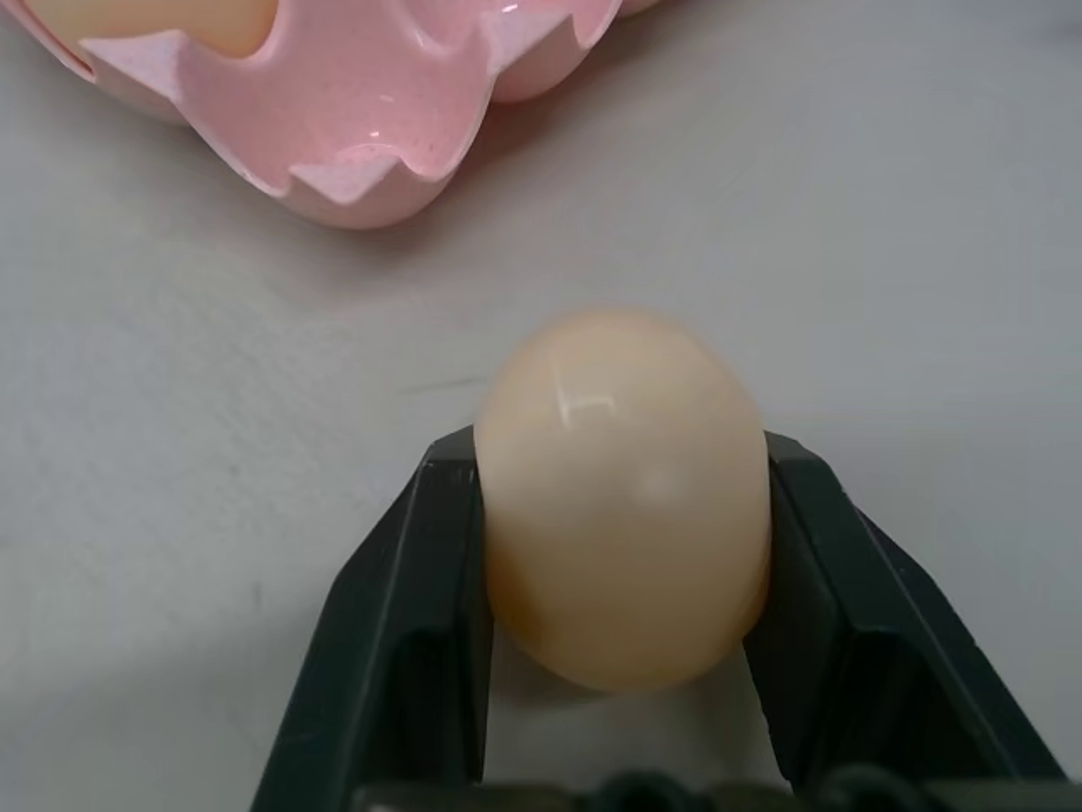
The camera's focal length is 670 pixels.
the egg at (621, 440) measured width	3.2 centimeters
